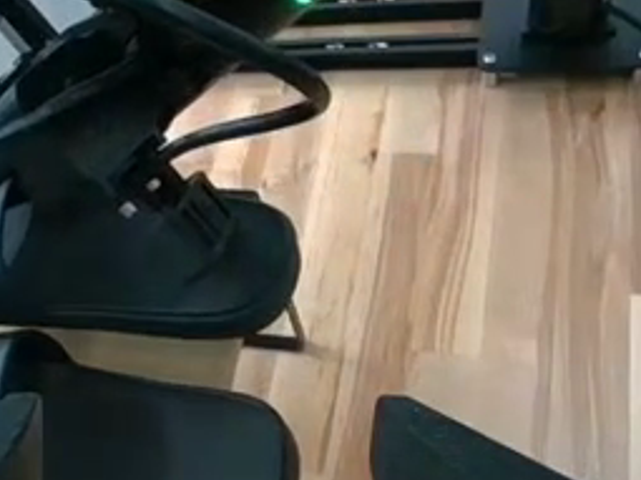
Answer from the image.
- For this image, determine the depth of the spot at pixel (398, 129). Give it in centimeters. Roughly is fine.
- 70 centimeters
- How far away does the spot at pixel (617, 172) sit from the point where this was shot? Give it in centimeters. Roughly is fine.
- 64 centimeters
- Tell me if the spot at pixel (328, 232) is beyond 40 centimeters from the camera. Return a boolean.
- True
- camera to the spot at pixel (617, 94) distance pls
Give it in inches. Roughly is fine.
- 27 inches
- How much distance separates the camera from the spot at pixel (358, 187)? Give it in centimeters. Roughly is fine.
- 67 centimeters
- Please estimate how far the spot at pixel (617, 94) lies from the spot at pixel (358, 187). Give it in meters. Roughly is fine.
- 0.20 meters
